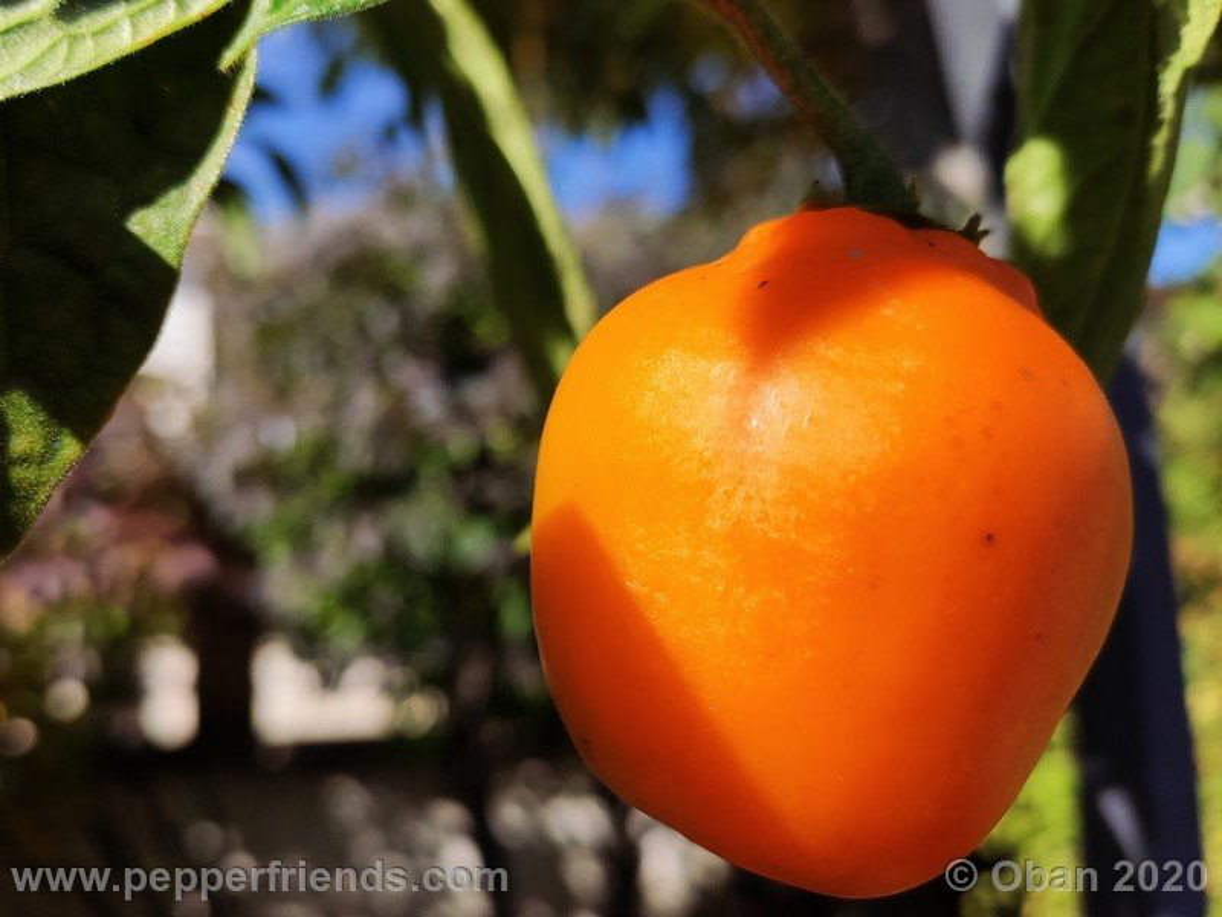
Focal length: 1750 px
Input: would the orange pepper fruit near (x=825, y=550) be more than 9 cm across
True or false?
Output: false
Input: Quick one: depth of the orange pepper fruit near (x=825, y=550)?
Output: about 11.3 cm
